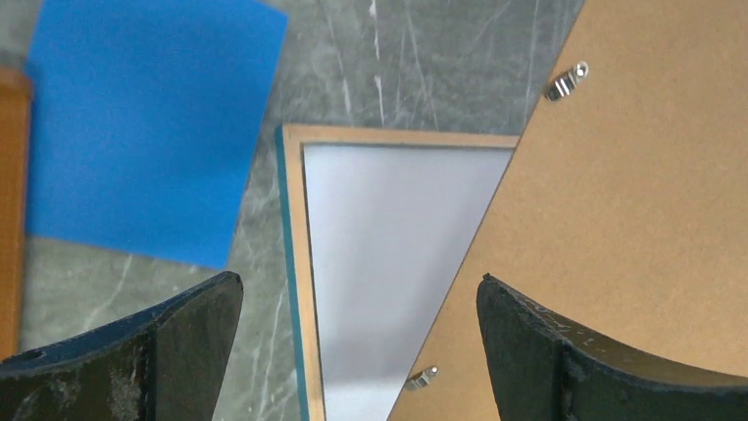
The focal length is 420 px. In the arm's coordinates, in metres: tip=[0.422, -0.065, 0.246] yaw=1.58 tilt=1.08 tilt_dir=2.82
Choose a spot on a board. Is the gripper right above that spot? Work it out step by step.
Board: at (666, 219)
Going straight down, the gripper lands at: (217, 275)
Offset right in the image: about 0.172 m
Offset up in the image: about 0.033 m
Image right, in the arm's axes = (cos(yaw), sin(yaw)) = (cos(1.58), sin(1.58)) = (-0.009, 1.000)
Image up, in the arm's axes = (-sin(yaw), cos(yaw)) = (-1.000, -0.009)
Move = offset right * image right + offset up * image up = 0.172 * (-0.009, 1.000) + 0.033 * (-1.000, -0.009) = (-0.035, 0.172) m
New position = tip + move = (0.422, -0.065) + (-0.035, 0.172) = (0.387, 0.107) m
Length of the move = sqrt((-0.035)^2 + 0.172^2) = 0.176 m
Lined up (within 0.02 m)? 0.176 >= 0.02, so no
